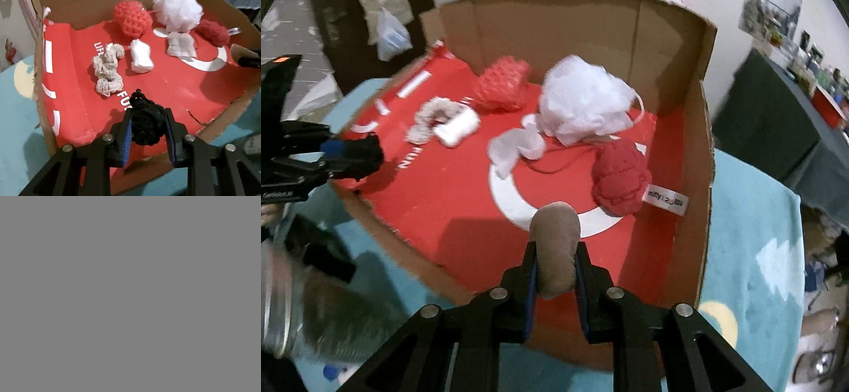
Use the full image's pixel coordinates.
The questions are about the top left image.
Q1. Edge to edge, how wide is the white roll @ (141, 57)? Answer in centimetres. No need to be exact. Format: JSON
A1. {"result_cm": 3}

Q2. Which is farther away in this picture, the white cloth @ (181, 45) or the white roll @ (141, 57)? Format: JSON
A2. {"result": "white cloth"}

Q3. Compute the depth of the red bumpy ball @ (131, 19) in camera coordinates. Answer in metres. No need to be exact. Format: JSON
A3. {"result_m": 0.19}

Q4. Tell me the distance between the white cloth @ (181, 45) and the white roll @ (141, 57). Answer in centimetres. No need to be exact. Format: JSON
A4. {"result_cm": 7}

